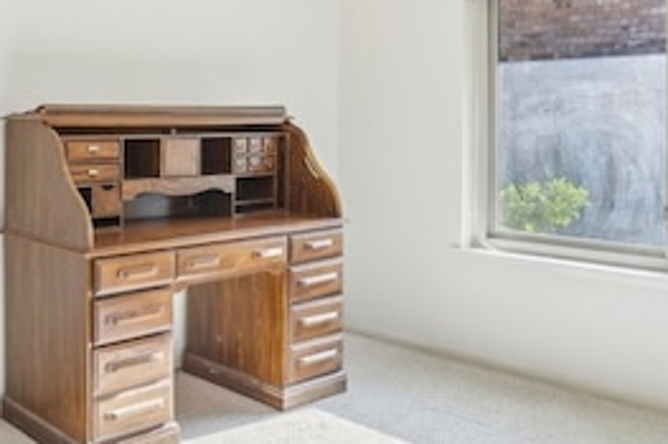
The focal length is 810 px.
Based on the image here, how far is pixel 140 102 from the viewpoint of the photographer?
3.41m

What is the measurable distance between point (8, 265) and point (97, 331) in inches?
22.0

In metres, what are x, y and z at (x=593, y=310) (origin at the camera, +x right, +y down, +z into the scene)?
(1.03, 0.35, 3.78)

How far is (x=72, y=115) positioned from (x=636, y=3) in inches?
94.6

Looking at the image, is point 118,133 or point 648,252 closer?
point 118,133

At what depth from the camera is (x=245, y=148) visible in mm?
3494

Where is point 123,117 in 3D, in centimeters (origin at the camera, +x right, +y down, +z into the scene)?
(-78, -38, 290)

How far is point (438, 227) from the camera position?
4195mm

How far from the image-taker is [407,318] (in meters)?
4.35

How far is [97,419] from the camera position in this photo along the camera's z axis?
2.68 m

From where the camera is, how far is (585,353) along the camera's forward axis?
12.6 feet

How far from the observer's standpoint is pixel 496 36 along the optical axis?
13.3 feet

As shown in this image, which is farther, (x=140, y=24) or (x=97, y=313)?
(x=140, y=24)

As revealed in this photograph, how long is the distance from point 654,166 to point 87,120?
92.9 inches

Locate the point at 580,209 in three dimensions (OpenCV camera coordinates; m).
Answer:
(1.05, -0.08, 3.95)

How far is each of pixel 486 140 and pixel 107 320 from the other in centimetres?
219

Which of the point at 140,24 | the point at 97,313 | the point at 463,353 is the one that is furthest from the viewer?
the point at 463,353

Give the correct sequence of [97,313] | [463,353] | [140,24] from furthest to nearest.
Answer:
[463,353] > [140,24] > [97,313]

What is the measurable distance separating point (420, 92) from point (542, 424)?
1.62 m

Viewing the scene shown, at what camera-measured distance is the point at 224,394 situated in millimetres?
3518

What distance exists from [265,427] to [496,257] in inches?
56.0

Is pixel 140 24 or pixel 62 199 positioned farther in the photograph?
pixel 140 24

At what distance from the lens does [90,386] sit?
104 inches
